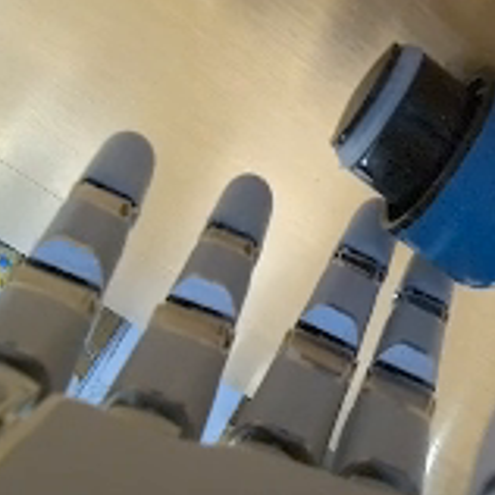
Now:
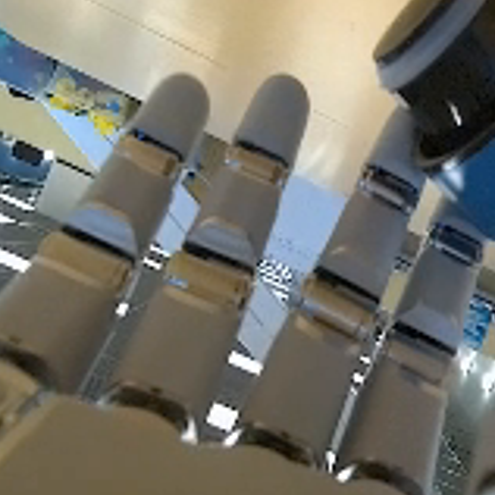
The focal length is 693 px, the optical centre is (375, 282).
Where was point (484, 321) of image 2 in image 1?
out of view
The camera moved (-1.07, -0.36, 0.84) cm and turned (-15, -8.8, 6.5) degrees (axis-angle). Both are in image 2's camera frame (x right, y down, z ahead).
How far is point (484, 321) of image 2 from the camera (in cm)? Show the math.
In image 1: out of view, so can't triangulate
Depth by eye ≈ 393.8 cm
